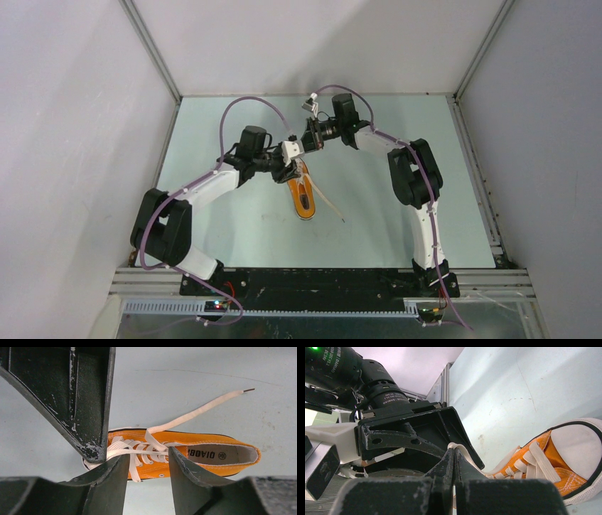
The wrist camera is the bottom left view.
Horizontal alignment with the shoe near (x=210, y=441) requires moving which way, left or right?
right
Ignoring left-right and up-down, how far ahead of the fingers along the gripper's pointing direction is the shoe near (x=210, y=441) in inches?
1.4 in
